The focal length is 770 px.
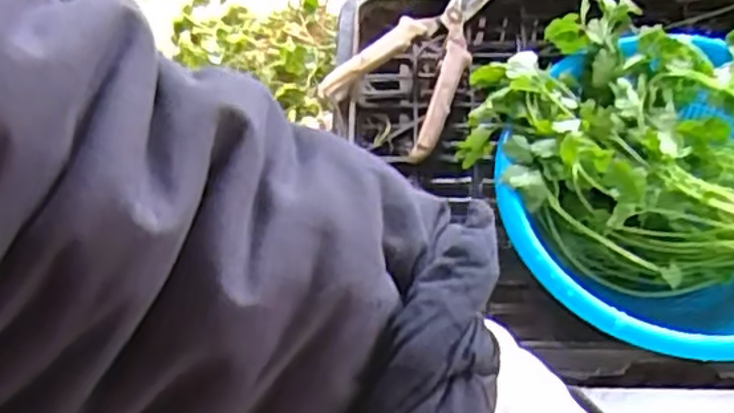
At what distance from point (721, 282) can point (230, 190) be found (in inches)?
15.77

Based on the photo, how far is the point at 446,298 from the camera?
0.201 m

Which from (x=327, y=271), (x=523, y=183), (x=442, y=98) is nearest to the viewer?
(x=327, y=271)

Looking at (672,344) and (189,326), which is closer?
(189,326)

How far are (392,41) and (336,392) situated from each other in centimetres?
44.4

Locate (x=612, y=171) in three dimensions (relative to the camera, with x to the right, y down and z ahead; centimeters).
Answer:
(14.7, -2.0, 46.7)

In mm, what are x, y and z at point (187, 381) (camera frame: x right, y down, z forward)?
(-44, 43, 186)

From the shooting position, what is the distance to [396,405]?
0.192 m

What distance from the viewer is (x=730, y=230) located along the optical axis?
453 mm

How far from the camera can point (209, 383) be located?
18.5 centimetres

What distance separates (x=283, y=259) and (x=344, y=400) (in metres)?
0.041

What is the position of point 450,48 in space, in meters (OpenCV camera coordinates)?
(0.065, -0.122, 0.612)

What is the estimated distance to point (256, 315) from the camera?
7.14 inches

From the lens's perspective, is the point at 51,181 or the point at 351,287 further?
the point at 351,287

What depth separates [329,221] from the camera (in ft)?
0.645

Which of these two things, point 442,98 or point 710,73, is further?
point 442,98

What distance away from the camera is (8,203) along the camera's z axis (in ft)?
0.523

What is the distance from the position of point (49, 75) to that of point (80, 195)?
2.6 centimetres

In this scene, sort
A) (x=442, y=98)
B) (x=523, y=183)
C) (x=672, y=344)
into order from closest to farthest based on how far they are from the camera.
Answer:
(x=672, y=344) < (x=523, y=183) < (x=442, y=98)

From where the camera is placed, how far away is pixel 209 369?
0.596 feet

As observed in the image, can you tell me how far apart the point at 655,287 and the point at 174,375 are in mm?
399

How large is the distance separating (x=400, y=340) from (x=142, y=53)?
0.315 feet
